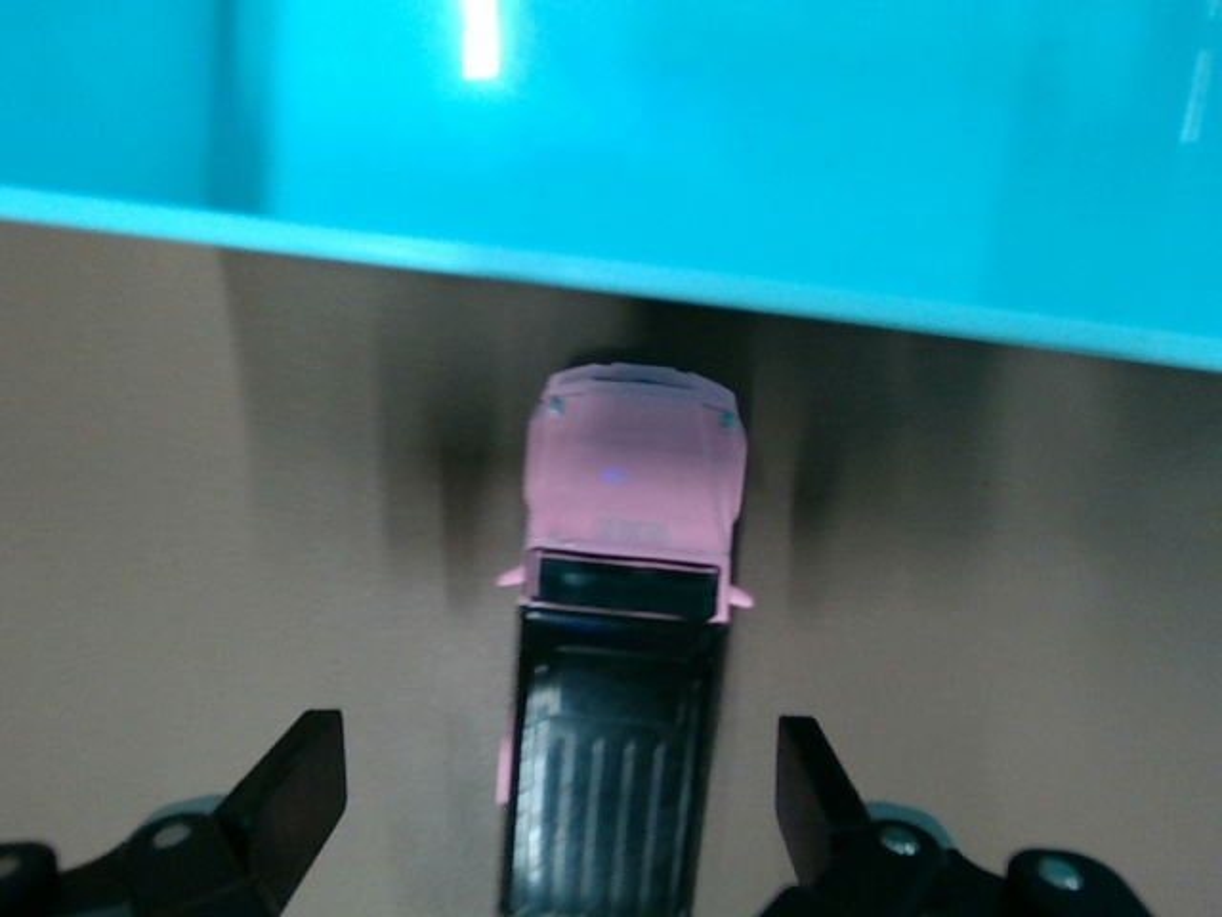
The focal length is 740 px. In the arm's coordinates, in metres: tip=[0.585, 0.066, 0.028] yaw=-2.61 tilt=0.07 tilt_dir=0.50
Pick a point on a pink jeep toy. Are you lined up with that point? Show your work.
Pink jeep toy: at (638, 447)
Spot straight below the gripper: (567, 727)
Offset right in the image ≈ 0.016 m
Offset up in the image ≈ 0.063 m
Image right, in the arm's axes = (cos(yaw), sin(yaw)) = (cos(-2.61), sin(-2.61)) = (-0.862, -0.507)
Image up, in the arm's axes = (-sin(yaw), cos(yaw)) = (0.507, -0.862)
Move = offset right * image right + offset up * image up = 0.016 * (-0.862, -0.507) + 0.063 * (0.507, -0.862) = (0.018, -0.062) m
Goal = tip + move = (0.585, 0.066) + (0.018, -0.062) = (0.603, 0.004) m
Length of the move = sqrt(0.018^2 + (-0.062)^2) = 0.065 m
Lined up (within 0.02 m)? 0.065 >= 0.02, so no
